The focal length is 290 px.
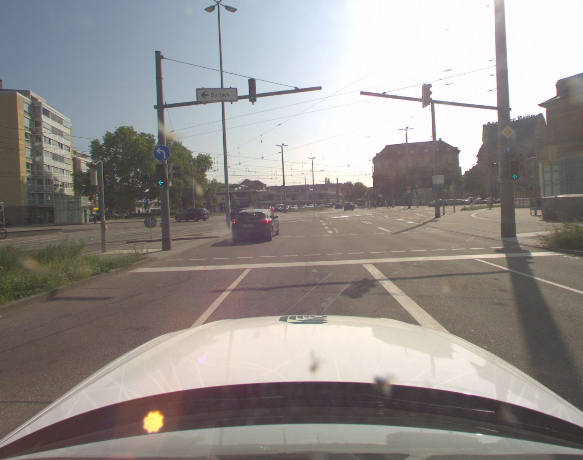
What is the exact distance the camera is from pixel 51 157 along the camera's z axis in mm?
58299

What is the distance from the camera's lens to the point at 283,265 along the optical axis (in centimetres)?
774

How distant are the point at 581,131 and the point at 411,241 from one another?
2955 cm

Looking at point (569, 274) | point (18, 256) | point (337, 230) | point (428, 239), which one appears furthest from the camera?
point (337, 230)

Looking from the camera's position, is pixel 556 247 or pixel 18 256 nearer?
pixel 18 256

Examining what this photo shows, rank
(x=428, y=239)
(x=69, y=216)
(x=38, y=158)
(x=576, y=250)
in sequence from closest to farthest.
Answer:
(x=576, y=250)
(x=428, y=239)
(x=69, y=216)
(x=38, y=158)

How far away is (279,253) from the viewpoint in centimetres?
944

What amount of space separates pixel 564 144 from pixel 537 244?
2786cm

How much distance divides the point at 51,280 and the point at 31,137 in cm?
6800

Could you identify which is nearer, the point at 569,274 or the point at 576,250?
the point at 569,274

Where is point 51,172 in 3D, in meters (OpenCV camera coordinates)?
(-47.54, -11.32, 58.53)

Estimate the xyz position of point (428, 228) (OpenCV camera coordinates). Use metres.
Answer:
(8.58, -0.14, 18.03)

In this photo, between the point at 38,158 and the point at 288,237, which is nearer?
the point at 288,237

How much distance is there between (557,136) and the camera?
28.5 m

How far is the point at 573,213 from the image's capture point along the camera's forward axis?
15648 millimetres

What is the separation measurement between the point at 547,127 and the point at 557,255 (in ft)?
101

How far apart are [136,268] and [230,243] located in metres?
5.20

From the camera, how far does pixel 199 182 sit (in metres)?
75.7

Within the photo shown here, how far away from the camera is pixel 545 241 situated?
9339mm

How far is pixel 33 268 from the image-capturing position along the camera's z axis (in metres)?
6.80

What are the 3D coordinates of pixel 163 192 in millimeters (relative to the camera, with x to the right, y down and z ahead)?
(-25388, -7440, 58638)

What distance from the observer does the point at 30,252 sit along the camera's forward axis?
7.25 metres

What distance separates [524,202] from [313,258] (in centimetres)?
3473
